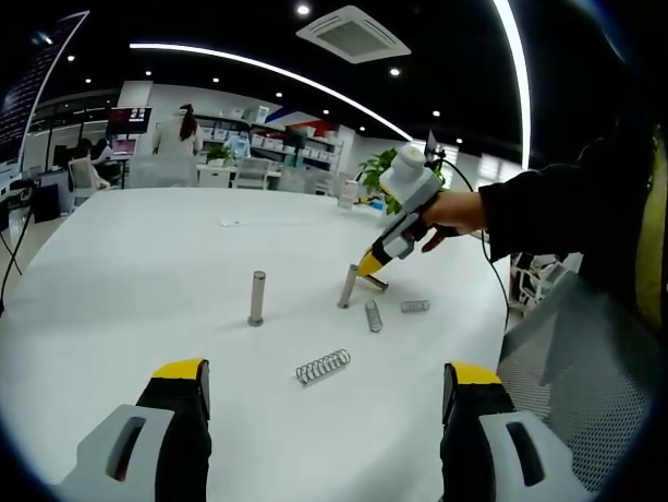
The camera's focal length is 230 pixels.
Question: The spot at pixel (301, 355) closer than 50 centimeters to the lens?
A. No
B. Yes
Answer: B.

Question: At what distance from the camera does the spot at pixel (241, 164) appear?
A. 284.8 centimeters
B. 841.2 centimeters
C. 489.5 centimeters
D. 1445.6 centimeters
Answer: A.

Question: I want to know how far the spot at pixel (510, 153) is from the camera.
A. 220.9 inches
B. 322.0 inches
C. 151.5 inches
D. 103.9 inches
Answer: C.

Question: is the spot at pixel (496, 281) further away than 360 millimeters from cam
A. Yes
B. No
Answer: A.

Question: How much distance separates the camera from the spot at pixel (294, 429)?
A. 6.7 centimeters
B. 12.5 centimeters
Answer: B.

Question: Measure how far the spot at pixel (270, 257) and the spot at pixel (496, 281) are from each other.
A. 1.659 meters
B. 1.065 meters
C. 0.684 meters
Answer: C.

